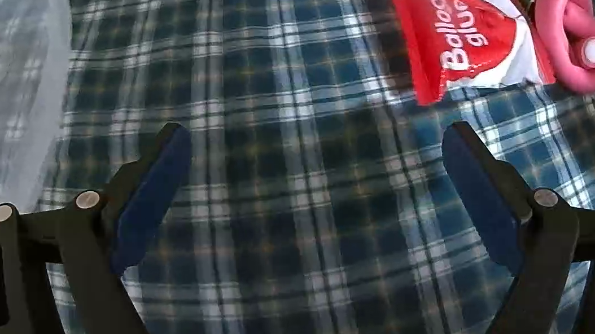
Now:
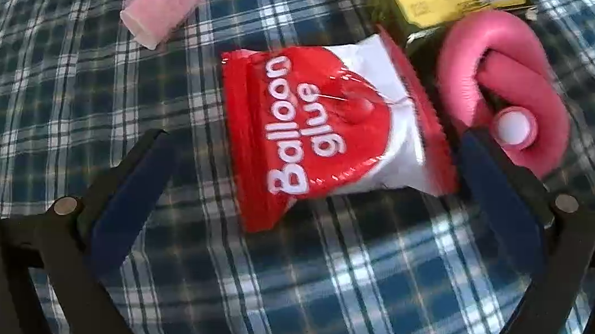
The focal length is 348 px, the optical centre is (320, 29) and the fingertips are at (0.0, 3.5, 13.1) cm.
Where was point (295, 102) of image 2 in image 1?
[451, 11]
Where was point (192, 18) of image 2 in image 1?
out of view
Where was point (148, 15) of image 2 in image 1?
out of view
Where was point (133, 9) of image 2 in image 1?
out of view
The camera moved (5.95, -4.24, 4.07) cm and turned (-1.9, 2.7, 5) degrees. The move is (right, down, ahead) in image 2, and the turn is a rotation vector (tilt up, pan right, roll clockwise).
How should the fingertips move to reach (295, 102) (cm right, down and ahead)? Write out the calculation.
In image 1: (451, 11)
Lens distortion: small
With the camera's turn undone = (451, 11) rotated by (1.9, -2.7, -5) degrees = (430, -11)
Disparity in x = 430 − 295 = 135 px
Pixels from centre = 430 − 320 = 110 px
Depth = (focal length × move right − pixels from centre × move ahead) ÷ disparity = (348 × 5.95 − 110 × 4.07) ÷ 135 = (2070.6 − 447.7) ÷ 135 = 1622.9 ÷ 135 = 12.0 cm
Right of the camera = (x − centre x) × depth ÷ focal length = (295 − 320) × 12.0 ÷ 348 = -0.9 cm
Down from the camera = (y − centre y) × depth ÷ focal length = (102 − 29) × 12.0 ÷ 348 = 2.5 cm
From the fingertips = (right, down, depth) − fingertips = (-0.9, 2.5, 12.0) − (0.0, 3.5, 13.1) = (-0.9, -1.0, -1.1) cm
Between the fingers? maybe
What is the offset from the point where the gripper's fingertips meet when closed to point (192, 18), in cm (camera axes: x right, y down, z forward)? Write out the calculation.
In image 1: out of view, so can't triangulate
Depth ≈ 16.8 cm
Right of the camera ≈ -6.5 cm
Down from the camera ≈ -0.5 cm
From the fingertips = (right, down, depth) − fingertips = (-6.5, -0.5, 16.8) − (0.0, 3.5, 13.1) = (-6.5, -4.0, 3.7) cm
Between the fingers? no
